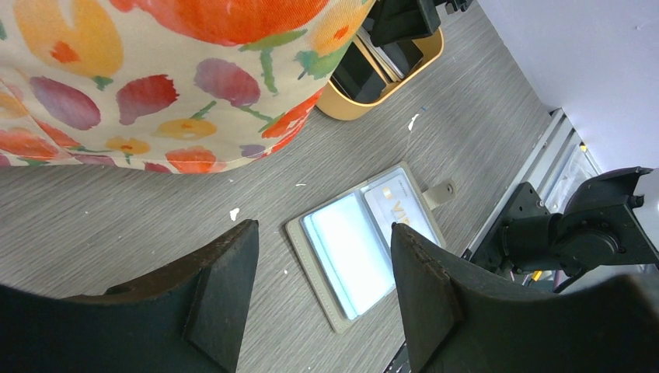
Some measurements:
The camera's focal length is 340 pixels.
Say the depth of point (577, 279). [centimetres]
About 32.9cm.
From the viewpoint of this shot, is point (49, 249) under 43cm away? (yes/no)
Yes.
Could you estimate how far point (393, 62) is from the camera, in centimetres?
Maybe 37.7cm.
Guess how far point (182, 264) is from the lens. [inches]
Depth: 3.7in.
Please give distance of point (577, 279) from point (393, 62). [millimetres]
approx 294mm
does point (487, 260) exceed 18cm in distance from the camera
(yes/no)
Yes.
